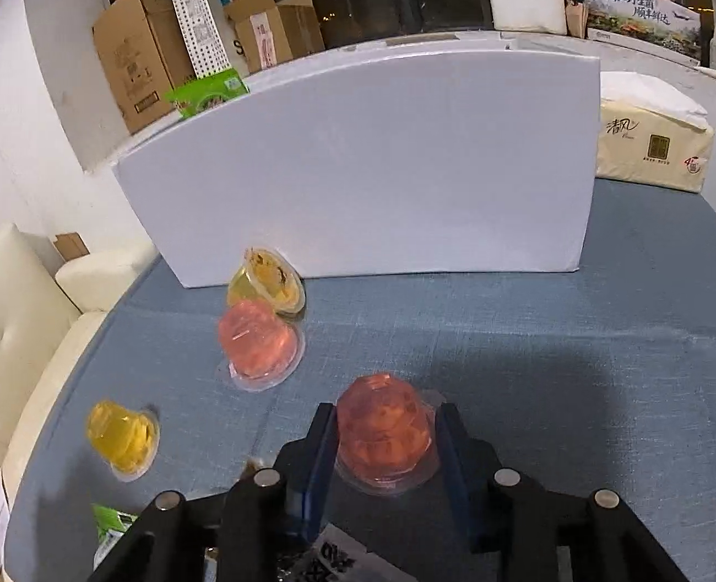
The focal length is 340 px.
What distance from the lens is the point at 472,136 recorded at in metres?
0.129

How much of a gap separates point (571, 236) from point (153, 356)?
0.878ft

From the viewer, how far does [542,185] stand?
0.444 feet

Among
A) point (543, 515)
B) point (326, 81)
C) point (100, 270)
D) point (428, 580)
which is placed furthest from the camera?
point (100, 270)

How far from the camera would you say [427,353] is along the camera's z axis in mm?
151

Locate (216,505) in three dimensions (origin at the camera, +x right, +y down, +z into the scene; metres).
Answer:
(-0.038, 0.053, 0.068)

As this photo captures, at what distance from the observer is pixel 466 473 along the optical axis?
7.4 cm

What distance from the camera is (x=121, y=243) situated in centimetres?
75.1

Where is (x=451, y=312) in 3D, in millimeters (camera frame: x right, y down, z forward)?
(47, 11, 165)

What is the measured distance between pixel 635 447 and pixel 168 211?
0.917 ft

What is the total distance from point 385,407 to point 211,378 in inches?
4.42

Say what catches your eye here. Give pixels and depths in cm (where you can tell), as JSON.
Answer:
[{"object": "red jelly cup", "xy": [382, 430], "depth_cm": 10.7}, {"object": "tissue pack", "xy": [655, 138]}]

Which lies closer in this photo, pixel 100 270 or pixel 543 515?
pixel 543 515

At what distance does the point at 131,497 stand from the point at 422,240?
212 millimetres

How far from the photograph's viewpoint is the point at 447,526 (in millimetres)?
94

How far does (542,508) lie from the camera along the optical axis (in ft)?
0.182

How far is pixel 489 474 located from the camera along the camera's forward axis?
73 mm

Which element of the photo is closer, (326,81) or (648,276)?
(326,81)
